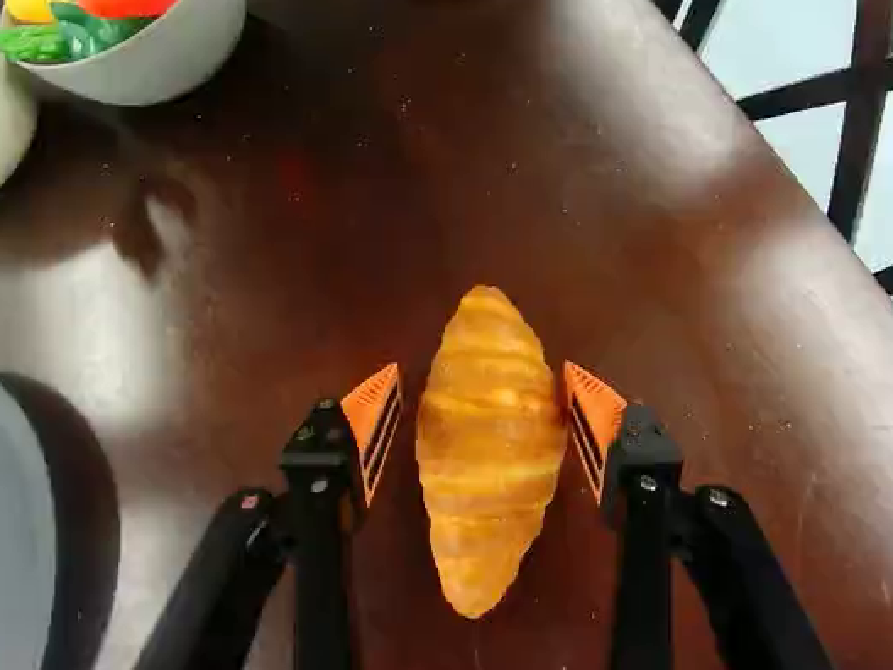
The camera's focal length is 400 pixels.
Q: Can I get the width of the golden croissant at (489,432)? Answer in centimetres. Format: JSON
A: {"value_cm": 6.1}
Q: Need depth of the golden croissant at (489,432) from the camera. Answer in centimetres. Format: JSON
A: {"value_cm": 16.2}
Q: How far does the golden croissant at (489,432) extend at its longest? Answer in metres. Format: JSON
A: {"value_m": 0.137}
